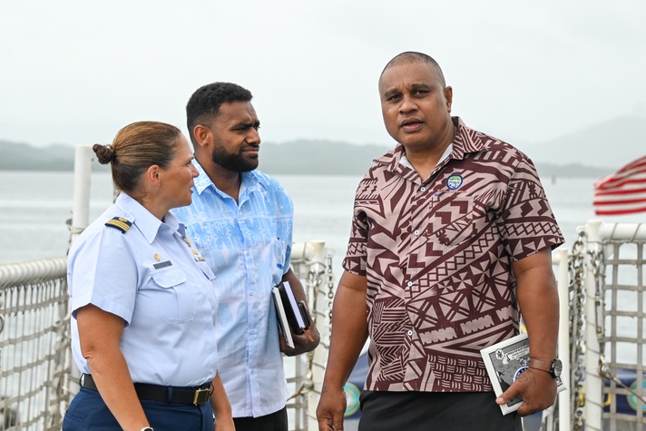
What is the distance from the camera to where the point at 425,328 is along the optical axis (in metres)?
2.67

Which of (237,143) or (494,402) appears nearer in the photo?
(494,402)

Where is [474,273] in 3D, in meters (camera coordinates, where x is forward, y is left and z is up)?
(2.65, -0.41, -0.16)

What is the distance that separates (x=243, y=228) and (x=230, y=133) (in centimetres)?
30

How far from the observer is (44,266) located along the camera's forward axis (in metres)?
3.88

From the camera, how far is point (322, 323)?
4.52 m

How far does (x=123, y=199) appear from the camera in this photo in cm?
249

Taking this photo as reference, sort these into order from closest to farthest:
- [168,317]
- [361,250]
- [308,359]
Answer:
[168,317] → [361,250] → [308,359]

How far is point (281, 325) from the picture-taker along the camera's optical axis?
10.2ft

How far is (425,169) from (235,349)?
0.82 m

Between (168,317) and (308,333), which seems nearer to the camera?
(168,317)

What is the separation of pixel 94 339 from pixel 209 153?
994mm

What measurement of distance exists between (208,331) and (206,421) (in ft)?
0.76

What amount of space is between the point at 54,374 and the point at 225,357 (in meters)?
1.46

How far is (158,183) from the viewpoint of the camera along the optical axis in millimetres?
2501

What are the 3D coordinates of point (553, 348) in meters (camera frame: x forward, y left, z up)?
(2.66, -0.62, -0.36)

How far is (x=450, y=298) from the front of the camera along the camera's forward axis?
265 centimetres

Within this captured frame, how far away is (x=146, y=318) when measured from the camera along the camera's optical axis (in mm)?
2385

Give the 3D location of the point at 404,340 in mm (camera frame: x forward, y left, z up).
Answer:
(2710, -223, -343)

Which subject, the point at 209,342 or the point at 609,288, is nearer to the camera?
the point at 209,342

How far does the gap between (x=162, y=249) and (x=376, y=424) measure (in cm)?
80

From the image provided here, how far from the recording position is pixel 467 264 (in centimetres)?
265

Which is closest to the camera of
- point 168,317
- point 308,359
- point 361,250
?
point 168,317
